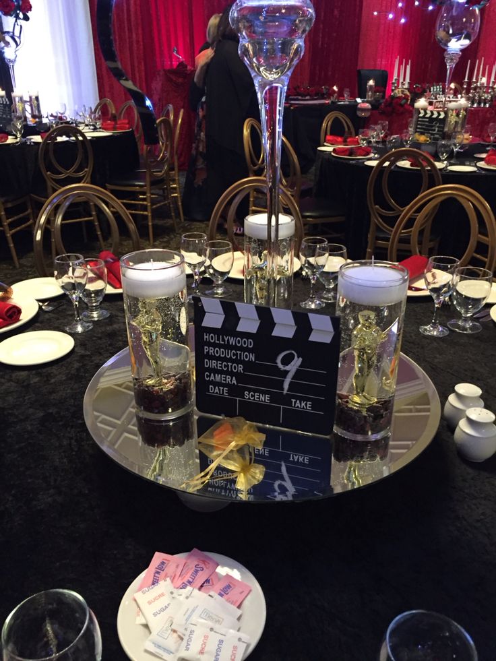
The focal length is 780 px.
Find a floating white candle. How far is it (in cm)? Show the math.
Position in the image: (373, 284)
Endpoints: (337, 282), (408, 285)
Size in the image = √((408 − 337)² + (285 − 282)²) = 71 px
True size ≈ 8.2 cm
Distance = focal length × true size ÷ size in the image = 780 × 8.2 ÷ 71 = 90.1 cm
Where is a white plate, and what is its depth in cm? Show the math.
Position in the image: (241, 265)
Endpoints: (230, 269), (300, 263)
Size in the image = √((300 − 230)² + (269 − 263)²) = 70 px
True size ≈ 14.5 cm
Distance = focal length × true size ÷ size in the image = 780 × 14.5 ÷ 70 = 161.6 cm
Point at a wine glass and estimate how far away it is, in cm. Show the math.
Position in the image: (439, 289)
Endpoints: (433, 336), (443, 255)
Size in the image = √((443 − 433)² + (336 − 255)²) = 82 px
True size ≈ 13.7 cm
Distance = focal length × true size ÷ size in the image = 780 × 13.7 ÷ 82 = 130.3 cm
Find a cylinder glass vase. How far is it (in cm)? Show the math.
Position in the image: (369, 346)
Endpoints: (362, 439), (375, 261)
Size in the image = √((375 − 362)² + (439 − 261)²) = 178 px
True size ≈ 21.7 cm
Distance = focal length × true size ÷ size in the image = 780 × 21.7 ÷ 178 = 95.1 cm
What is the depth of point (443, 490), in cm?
91.6
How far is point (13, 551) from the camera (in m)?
0.851
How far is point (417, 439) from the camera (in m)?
0.954
